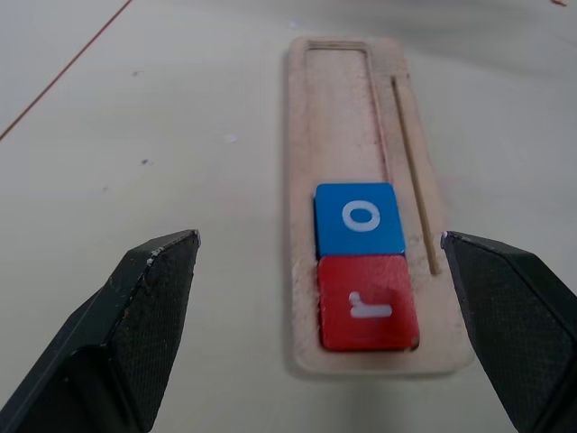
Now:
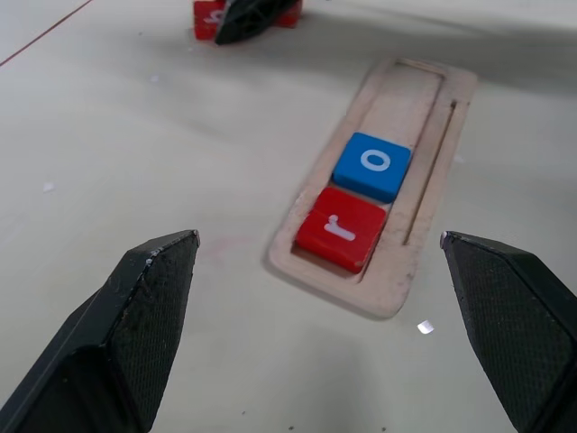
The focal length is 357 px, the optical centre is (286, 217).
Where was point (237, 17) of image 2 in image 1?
out of view
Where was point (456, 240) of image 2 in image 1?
on the gripper
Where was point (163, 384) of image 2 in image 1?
on the gripper
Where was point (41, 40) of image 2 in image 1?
out of view
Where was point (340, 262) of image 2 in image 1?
moved
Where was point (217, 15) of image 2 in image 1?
out of view
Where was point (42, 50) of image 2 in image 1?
out of view
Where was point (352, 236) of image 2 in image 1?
moved
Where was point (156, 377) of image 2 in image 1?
on the gripper
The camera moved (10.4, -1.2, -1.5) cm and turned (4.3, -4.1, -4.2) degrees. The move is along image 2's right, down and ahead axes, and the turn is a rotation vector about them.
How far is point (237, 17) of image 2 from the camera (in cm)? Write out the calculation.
Match in image 1: out of view, so can't triangulate
Estimated depth ≈ 22.7 cm
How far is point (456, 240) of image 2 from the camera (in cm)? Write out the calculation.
Match in image 1: it moves with the camera, so can't triangulate
Estimated depth ≈ 9.1 cm
